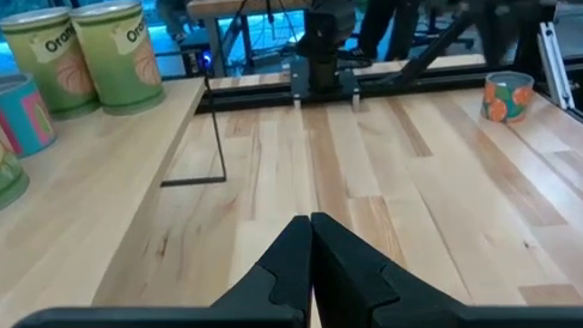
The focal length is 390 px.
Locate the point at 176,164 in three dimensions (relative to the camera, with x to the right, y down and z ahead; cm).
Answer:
(-17.6, 0.1, 58.4)

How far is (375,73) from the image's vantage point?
770 millimetres

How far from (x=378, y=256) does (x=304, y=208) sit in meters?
0.393

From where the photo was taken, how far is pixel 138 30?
36.2 cm

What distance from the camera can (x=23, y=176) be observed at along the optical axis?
278 millimetres

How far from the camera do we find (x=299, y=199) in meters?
0.489

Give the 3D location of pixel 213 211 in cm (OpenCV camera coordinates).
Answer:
(-9.7, 5.9, 48.0)

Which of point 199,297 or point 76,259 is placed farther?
point 199,297

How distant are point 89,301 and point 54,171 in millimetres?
154

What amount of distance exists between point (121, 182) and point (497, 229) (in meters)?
0.374

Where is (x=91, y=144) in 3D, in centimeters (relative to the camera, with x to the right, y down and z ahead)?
(-17.7, -1.7, 33.4)

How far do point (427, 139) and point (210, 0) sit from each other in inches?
67.40

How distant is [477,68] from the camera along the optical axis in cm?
75.7

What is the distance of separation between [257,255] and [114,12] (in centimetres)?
27.5

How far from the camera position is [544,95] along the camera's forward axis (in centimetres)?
68.3

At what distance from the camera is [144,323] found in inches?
1.36

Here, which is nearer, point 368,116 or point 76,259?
point 76,259

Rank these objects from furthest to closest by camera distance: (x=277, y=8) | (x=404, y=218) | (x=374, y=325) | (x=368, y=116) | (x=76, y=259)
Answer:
(x=277, y=8) > (x=368, y=116) > (x=404, y=218) > (x=76, y=259) > (x=374, y=325)

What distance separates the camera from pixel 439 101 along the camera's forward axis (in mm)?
700

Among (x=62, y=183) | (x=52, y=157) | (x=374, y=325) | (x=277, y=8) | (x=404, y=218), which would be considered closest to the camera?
(x=374, y=325)

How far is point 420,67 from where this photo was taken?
2.322 ft

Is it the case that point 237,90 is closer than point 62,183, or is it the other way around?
point 62,183

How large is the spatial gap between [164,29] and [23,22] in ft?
11.800
